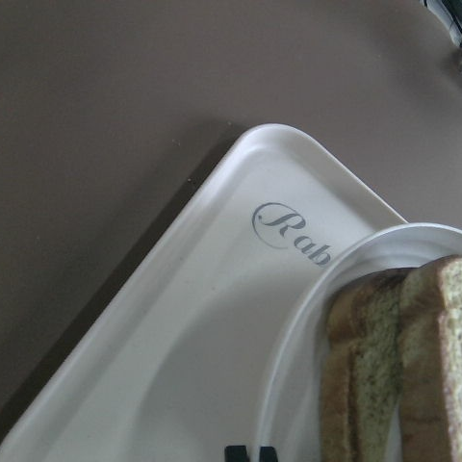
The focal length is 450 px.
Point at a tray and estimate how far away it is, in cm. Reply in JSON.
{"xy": [159, 384], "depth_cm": 17.9}
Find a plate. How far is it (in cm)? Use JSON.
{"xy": [288, 425], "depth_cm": 18.1}
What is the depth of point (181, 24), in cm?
24.7
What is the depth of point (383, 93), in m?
0.301
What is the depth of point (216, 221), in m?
0.214
